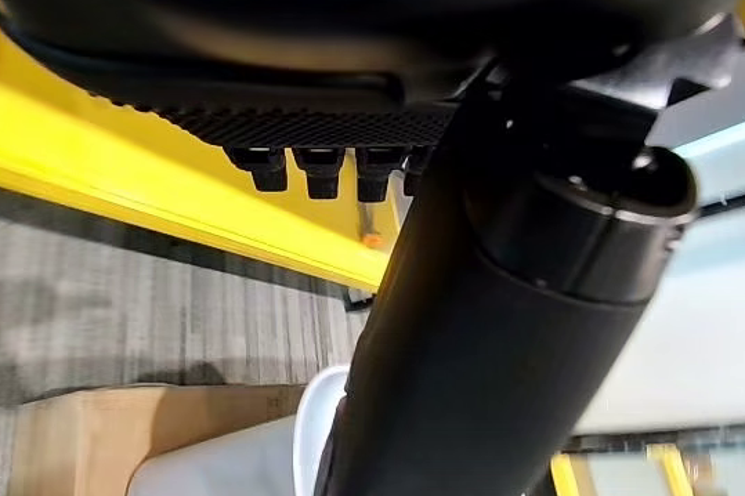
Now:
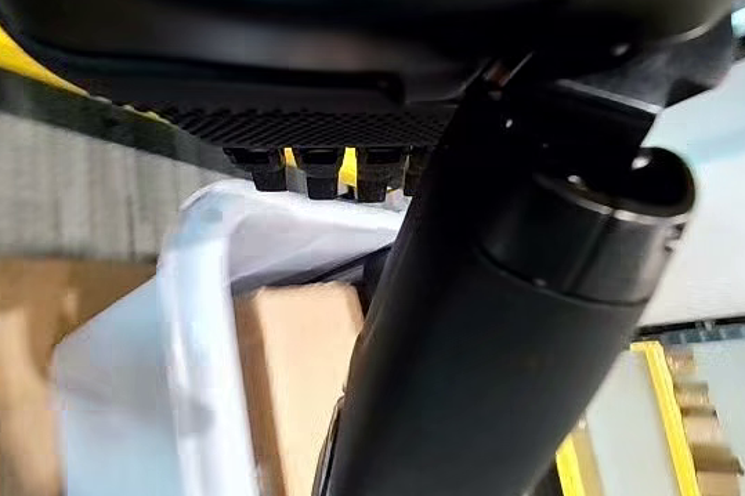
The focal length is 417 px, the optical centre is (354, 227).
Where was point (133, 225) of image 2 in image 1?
[185, 335]
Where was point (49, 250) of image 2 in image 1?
[113, 364]
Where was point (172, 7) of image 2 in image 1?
on the gripper
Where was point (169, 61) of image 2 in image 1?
on the gripper
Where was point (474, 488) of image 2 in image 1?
on the gripper
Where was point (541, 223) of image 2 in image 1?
on the gripper
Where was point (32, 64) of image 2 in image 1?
[136, 215]
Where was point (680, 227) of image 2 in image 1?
on the gripper
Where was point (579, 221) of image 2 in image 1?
on the gripper
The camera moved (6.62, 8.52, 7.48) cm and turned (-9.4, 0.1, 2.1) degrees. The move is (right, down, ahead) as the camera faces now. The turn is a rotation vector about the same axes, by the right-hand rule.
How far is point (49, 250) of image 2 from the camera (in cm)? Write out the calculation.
In image 1: (113, 364)
Lens distortion: small
With the camera's turn undone = (113, 364) rotated by (9.4, -0.1, -2.1) degrees = (126, 300)
Shift in x = 126 − 49 = 77 px
Pixels from centre = 126 − 354 = -228 px
Depth = (focal length × move right − pixels from centre × move ahead) ÷ shift = (417 × 6.62 − (-228) × 7.48) ÷ 77 = (2760.54 − (-1705.44)) ÷ 77 = 4465.98 ÷ 77 = 58.0 cm
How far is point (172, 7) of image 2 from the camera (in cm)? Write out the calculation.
In image 1: it moves with the camera, so can't triangulate
Depth ≈ 5.6 cm
